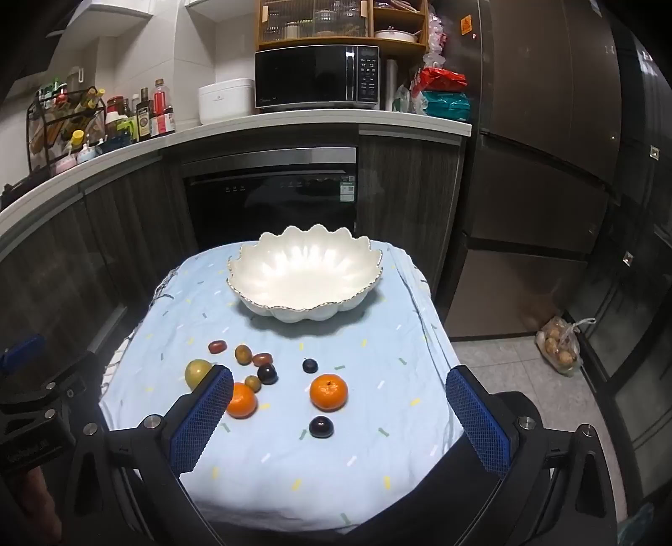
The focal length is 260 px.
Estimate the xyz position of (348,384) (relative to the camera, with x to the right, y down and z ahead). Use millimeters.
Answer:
(11, 126, 330)

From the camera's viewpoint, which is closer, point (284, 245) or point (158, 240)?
point (284, 245)

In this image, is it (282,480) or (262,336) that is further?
(262,336)

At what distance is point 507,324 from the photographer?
3.075ft

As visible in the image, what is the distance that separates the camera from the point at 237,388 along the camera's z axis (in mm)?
283

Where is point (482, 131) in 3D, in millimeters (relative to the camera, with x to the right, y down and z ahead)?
(401, -446, 545)

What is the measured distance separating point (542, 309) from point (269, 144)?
48.73 inches

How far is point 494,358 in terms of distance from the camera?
0.921m

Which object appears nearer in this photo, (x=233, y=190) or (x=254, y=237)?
(x=233, y=190)

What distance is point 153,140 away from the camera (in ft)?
1.740

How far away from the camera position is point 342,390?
29.3 cm

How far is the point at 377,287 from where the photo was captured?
1.645 ft

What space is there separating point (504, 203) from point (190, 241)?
1.085 m

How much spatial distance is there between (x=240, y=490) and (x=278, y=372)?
17.7 cm

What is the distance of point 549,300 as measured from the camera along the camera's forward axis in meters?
0.853

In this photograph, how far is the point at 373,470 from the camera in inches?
9.12

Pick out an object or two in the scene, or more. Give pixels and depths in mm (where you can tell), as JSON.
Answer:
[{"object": "tall dark fridge", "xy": [546, 147]}, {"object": "small dark berry", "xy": [310, 366], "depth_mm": 345}, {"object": "plastic bag", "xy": [561, 347]}, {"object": "pale blue cloth", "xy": [370, 336], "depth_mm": 399}]

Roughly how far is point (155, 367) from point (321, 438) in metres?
0.289
